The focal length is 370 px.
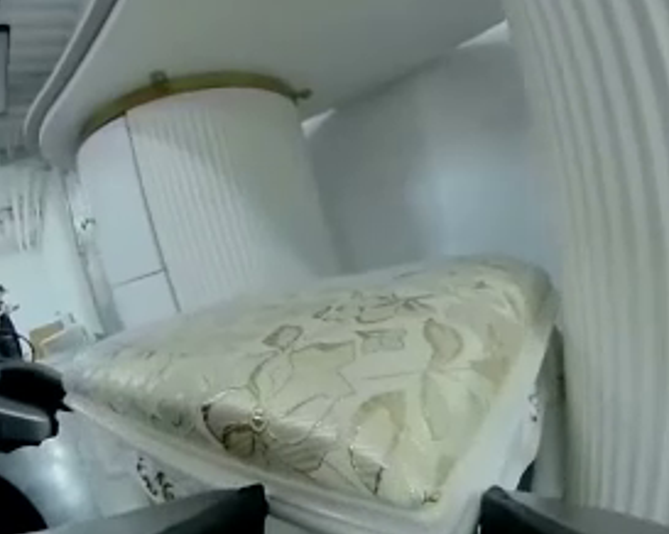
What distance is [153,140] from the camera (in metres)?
0.417

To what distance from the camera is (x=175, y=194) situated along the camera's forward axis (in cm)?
43.2

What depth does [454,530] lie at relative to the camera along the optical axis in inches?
2.88

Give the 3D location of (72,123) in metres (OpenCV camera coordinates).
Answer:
(-0.327, -0.185, 0.411)

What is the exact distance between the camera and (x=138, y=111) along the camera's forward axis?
0.407 meters

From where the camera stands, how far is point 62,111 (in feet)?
1.254

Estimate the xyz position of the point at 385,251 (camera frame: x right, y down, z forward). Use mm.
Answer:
(90, -29, 652)

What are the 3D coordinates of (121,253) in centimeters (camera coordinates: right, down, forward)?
(-26.1, -2.1, 43.0)

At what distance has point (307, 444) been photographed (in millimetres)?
91

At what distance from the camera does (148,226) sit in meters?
0.424

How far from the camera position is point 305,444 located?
9.1cm

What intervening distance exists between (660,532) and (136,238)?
0.491m

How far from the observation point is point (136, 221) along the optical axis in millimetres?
421
